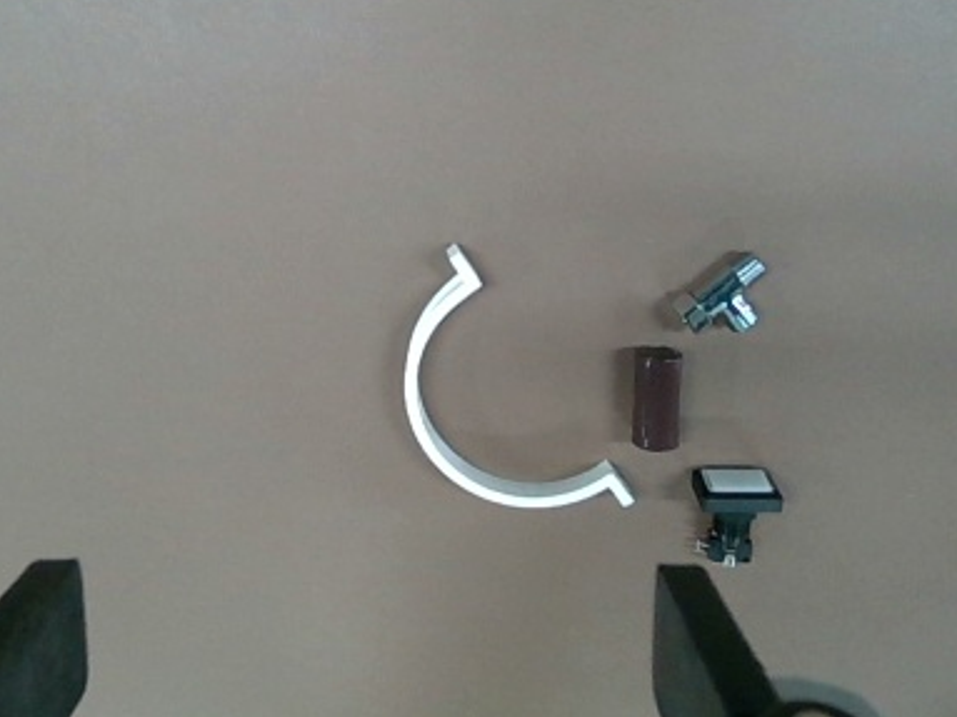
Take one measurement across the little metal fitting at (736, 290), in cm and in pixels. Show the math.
Real size ≈ 5.8 cm
Endpoints: (692, 332), (762, 267)
Apparent size = √((762 - 692)² + (332 - 267)²) = 96 px
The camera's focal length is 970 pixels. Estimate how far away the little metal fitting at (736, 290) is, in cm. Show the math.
Depth = focal length · real size / apparent size = 970 · 5.8 / 96 = 58.6 cm
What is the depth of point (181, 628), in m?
0.665
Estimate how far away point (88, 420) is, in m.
0.638
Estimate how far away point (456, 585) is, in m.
0.654
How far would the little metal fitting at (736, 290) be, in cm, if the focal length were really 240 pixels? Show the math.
Depth = focal length · real size / apparent size = 240 · 5.8 / 96 = 14.5 cm
